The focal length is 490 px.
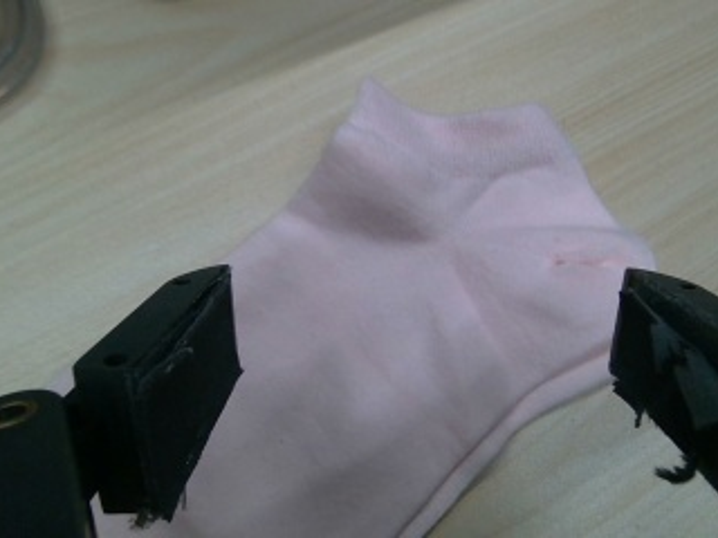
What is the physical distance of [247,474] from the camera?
0.120 meters

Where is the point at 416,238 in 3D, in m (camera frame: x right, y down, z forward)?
(0.017, -0.009, 0.145)

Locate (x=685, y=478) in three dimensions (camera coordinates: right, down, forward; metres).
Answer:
(0.084, 0.054, 0.121)

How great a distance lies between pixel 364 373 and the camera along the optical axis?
13.0 cm

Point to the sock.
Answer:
(434, 314)

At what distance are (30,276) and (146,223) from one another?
0.033 metres

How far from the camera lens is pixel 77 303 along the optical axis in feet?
0.440

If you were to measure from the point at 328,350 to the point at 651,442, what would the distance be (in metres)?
0.090

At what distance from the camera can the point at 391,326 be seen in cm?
13.5

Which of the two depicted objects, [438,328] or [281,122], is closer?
[438,328]

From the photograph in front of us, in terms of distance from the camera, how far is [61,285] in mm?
136

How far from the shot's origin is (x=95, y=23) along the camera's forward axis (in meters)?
0.170

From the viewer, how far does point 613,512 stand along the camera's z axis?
119 mm

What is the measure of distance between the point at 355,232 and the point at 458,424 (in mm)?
61

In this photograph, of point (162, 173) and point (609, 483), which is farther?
point (162, 173)

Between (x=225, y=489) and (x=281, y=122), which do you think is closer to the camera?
(x=225, y=489)

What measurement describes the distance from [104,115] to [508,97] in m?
0.133

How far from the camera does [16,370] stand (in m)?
0.127
